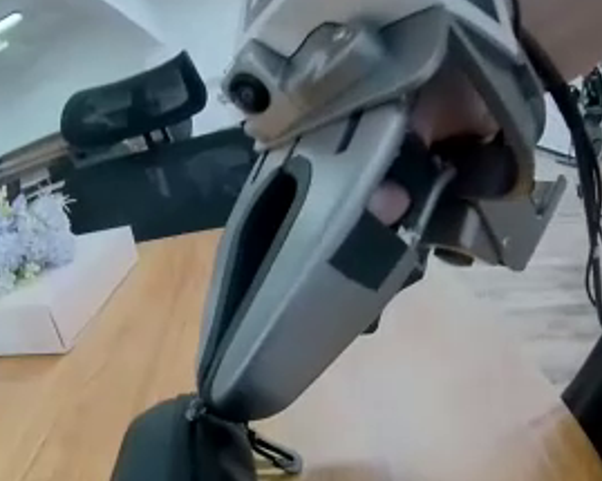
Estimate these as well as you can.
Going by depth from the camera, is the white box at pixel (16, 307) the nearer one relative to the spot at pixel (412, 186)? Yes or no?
no

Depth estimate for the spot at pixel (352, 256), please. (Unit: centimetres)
It's roughly 9.2cm from the lens.

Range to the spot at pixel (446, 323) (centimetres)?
Roughly 30.5cm.

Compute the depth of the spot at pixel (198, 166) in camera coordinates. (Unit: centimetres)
Roughly 76.2cm from the viewpoint.

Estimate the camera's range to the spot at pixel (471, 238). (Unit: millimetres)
132mm.

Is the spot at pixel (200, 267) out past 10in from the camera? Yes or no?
yes

